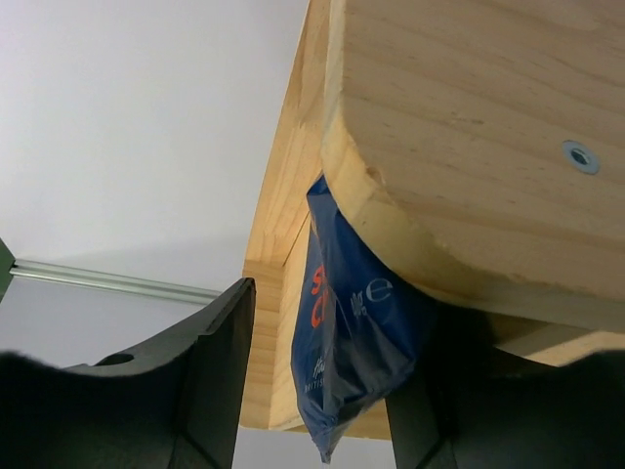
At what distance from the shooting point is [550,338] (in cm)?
8.8

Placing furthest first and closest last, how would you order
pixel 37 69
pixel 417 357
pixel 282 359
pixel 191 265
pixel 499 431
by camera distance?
pixel 191 265
pixel 37 69
pixel 282 359
pixel 417 357
pixel 499 431

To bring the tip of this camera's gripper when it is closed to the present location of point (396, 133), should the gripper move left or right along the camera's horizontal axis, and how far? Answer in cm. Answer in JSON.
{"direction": "right", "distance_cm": 1.7}

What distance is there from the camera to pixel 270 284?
0.467 m

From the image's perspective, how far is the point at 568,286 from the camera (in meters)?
0.066

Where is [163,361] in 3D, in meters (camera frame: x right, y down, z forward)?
(-0.029, 0.023, 0.073)

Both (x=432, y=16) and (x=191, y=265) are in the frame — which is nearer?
(x=432, y=16)

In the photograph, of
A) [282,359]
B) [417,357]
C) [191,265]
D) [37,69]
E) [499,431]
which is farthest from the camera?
[191,265]

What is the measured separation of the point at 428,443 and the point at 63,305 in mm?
926

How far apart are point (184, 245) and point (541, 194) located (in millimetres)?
735

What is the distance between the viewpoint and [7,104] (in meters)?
0.488

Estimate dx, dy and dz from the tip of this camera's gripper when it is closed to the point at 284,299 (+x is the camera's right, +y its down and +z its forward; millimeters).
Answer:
(-35, 51, 297)

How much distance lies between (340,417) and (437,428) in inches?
1.23

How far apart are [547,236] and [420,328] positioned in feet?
0.100

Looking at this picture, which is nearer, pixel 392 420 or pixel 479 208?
pixel 479 208

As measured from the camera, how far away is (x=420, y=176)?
0.070 meters

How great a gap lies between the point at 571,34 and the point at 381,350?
4.44 inches

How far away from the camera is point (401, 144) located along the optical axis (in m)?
0.073

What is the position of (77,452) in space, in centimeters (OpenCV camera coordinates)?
(-2.9, 2.6, 4.6)

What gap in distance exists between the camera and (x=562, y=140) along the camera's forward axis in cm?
8.8

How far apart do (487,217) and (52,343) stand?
36.33 inches

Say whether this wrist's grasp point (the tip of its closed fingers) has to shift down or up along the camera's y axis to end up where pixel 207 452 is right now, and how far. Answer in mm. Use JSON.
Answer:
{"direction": "down", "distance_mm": 30}

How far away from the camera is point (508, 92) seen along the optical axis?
0.092 m

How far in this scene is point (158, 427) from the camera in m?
0.061

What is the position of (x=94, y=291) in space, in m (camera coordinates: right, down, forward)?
(-0.491, 0.117, 0.838)

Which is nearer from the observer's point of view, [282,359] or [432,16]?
[432,16]

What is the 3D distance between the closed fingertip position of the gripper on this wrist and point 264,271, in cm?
33.3
